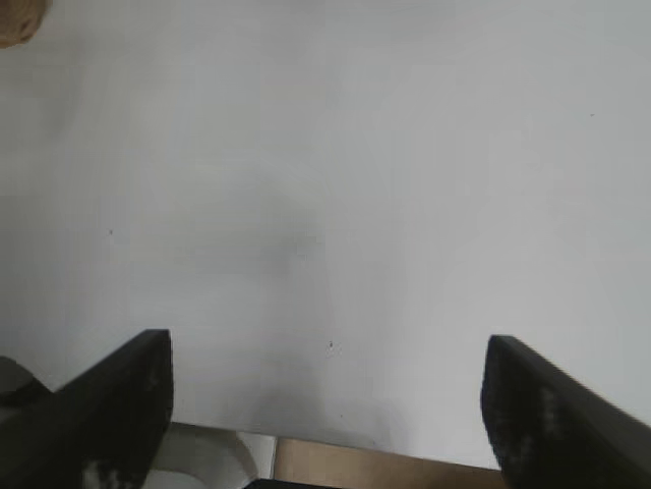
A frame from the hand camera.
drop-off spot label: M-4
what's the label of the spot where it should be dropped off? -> it should go to the spot labelled M-4.
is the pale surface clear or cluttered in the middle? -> it's clear, with just a few tiny dark specks on it.
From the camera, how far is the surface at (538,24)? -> 293 mm
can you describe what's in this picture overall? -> it's a view from a gripper camera looking at a mostly plain white or pale grey surface with a few tiny dark specks and soft shadows. two dark, blurry gripper fingers come in from the lower corners, and a bit of something brown shows in the top left corner. along the bottom, past the edge of the surface, there's a strip of brown and some grey shapes.
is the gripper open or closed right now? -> open, fingers wide apart
